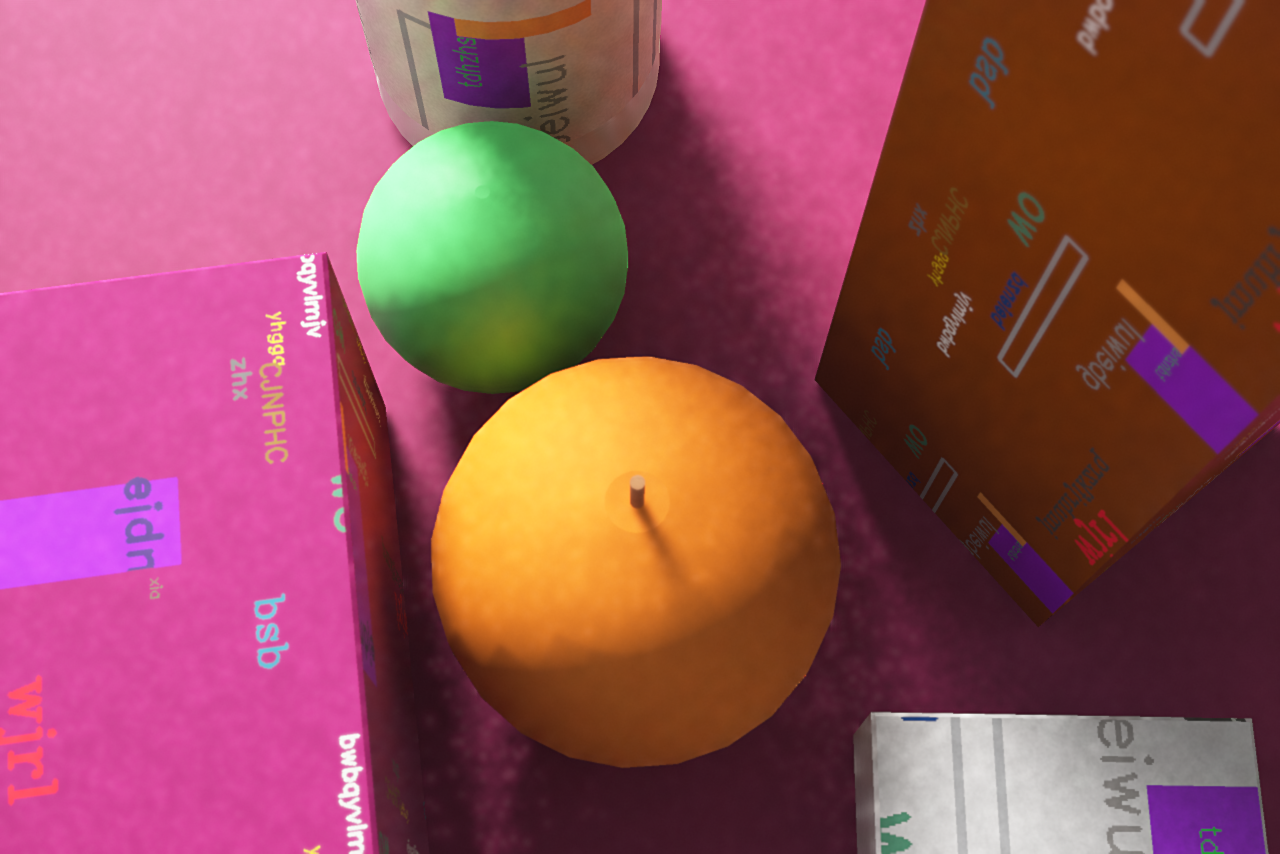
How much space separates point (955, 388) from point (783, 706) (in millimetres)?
79

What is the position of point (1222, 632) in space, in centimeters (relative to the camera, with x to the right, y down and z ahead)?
(12.4, 4.4, 33.5)

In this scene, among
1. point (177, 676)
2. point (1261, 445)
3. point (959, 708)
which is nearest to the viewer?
point (177, 676)

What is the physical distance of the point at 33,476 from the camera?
0.265 meters

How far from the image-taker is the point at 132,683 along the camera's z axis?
0.252 meters

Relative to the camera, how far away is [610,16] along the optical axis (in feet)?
1.066

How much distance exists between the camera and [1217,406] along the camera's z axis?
0.226m

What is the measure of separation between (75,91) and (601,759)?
212 millimetres

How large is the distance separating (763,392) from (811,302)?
0.025m

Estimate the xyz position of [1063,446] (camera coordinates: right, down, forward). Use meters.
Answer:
(0.073, 0.003, 0.273)

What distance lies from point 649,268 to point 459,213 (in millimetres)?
70

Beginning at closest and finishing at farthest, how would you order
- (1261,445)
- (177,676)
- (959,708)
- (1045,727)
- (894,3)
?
(177,676)
(1045,727)
(959,708)
(1261,445)
(894,3)

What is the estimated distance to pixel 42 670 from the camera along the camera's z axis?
0.253 metres

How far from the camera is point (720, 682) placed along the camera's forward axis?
0.272 metres

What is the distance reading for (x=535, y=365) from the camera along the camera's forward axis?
1.050 feet

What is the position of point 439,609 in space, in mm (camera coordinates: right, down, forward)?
(-37, 34, 292)

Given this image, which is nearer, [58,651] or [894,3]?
[58,651]

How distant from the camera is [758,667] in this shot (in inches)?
10.83

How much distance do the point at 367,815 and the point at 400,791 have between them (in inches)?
1.47

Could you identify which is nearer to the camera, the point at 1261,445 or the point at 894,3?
the point at 1261,445

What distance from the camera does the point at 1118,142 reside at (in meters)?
0.206

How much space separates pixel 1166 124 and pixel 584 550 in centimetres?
11.9

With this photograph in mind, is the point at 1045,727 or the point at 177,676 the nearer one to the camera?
the point at 177,676
